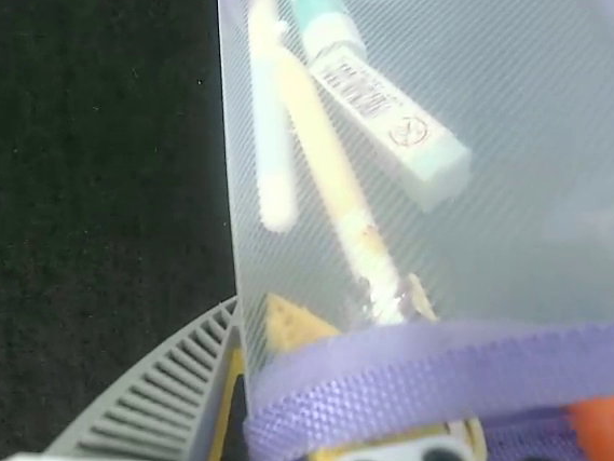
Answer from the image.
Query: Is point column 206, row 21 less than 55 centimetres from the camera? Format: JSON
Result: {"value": true}
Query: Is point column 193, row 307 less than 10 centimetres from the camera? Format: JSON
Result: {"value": false}
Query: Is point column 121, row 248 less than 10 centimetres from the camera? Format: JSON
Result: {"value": false}
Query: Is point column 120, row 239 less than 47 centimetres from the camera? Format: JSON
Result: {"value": true}
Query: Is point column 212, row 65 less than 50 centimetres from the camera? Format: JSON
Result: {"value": true}
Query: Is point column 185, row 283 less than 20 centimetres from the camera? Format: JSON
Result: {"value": false}
